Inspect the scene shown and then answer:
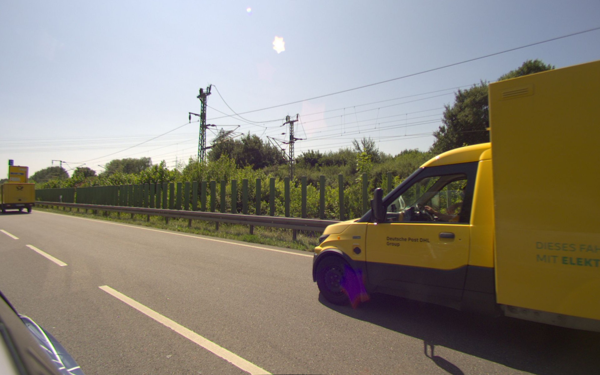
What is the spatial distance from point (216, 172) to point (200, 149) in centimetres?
1188

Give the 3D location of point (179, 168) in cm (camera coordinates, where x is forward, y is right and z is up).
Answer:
(2195, -815, 122)

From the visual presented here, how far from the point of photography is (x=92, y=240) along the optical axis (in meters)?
9.99

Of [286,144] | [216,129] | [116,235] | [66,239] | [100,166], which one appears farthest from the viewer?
[100,166]

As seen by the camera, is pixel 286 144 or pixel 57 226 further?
pixel 286 144

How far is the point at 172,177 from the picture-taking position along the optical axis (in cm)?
2335

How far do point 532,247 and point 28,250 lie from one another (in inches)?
426

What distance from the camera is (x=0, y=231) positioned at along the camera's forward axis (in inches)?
524

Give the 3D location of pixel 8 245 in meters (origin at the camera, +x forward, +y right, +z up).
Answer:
(9.14, -8.42, -1.69)

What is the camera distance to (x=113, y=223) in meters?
15.6

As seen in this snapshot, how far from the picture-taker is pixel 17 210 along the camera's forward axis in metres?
24.9

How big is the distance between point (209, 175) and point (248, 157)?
140ft

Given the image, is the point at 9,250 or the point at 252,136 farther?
the point at 252,136

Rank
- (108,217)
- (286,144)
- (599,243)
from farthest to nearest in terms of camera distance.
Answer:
(286,144) → (108,217) → (599,243)

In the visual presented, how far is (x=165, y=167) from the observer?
23.6m

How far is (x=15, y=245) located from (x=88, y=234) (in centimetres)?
253

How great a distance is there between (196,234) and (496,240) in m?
10.1

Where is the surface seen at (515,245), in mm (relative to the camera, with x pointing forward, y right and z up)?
(2796, 1974, -513)

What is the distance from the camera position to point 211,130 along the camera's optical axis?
31039 millimetres

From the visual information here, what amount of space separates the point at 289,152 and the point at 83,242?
31.0m

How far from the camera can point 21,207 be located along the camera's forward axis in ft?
74.6

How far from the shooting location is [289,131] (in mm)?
39550

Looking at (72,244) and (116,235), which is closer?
(72,244)
